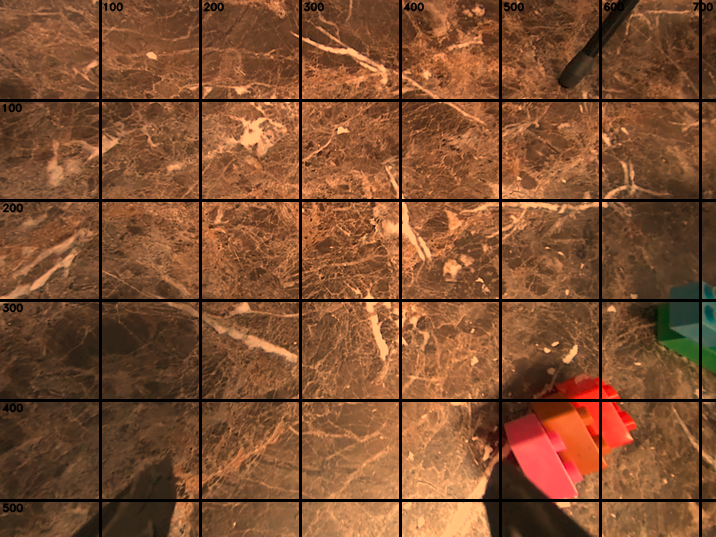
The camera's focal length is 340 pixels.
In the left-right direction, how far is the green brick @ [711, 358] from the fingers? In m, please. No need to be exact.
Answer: From here, 0.29 m to the right.
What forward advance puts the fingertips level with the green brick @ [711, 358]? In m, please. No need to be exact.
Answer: About 0.14 m.
